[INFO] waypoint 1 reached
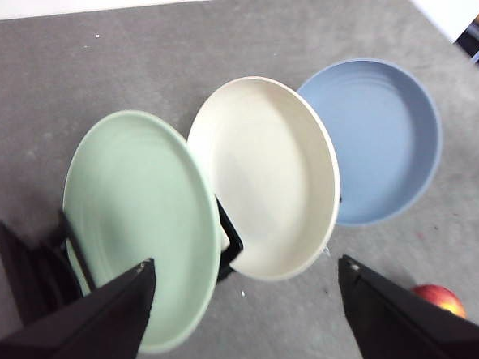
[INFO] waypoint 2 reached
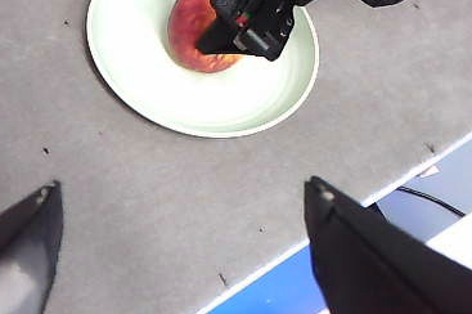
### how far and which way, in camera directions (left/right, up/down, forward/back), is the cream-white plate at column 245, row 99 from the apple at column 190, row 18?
1.8 inches to the right, then 2.6 inches down, then 1.0 inches forward.

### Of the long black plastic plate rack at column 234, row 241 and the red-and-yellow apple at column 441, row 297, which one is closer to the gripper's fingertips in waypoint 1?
The long black plastic plate rack.

